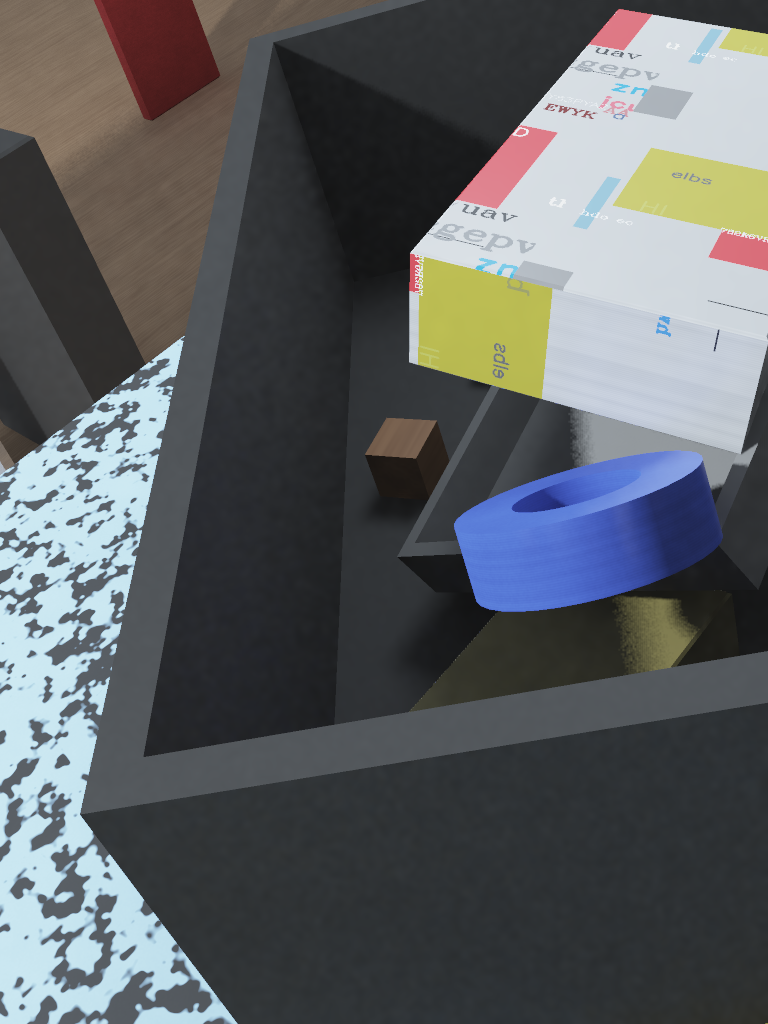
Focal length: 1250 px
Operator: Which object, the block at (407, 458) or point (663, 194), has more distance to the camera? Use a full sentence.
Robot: As for the block at (407, 458) and point (663, 194), the farther away is the block at (407, 458).
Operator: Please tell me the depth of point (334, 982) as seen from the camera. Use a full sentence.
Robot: In this image, the depth of point (334, 982) is roughly 28.3 centimeters.
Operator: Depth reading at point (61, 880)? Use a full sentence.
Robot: Looking through the camera, point (61, 880) is about 38.6 centimeters away.
